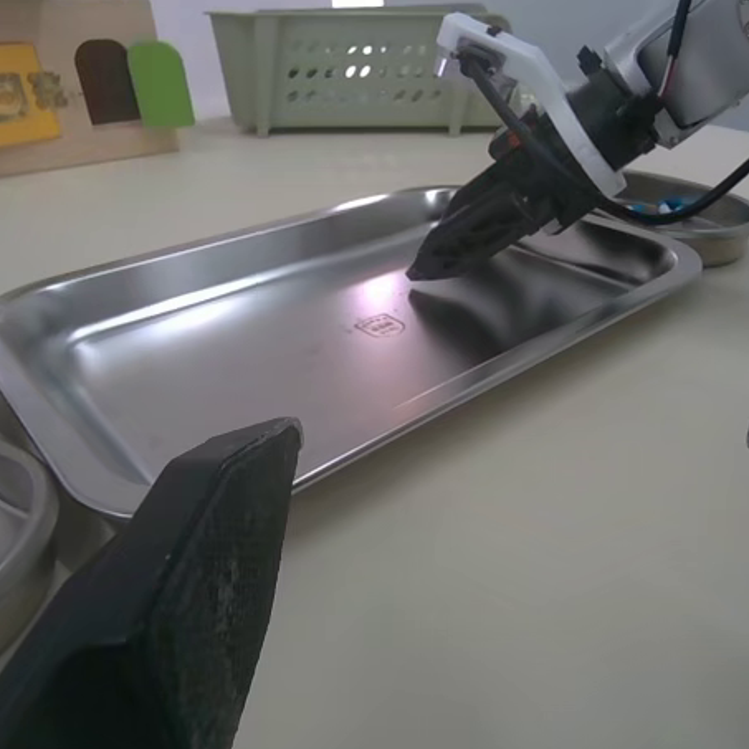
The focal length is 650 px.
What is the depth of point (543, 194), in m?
0.327
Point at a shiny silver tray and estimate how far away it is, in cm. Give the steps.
Location: (126, 361)
Endpoints: (23, 422), (691, 250)
Span in pixels = √((691 - 23)² + (422 - 250)²) = 690 px
Real span ≈ 31.3 cm
Depth = focal length × real span / span in pixels = 650 × 31.3 / 690 = 29.5 cm
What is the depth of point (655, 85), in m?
0.309
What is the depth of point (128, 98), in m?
0.640
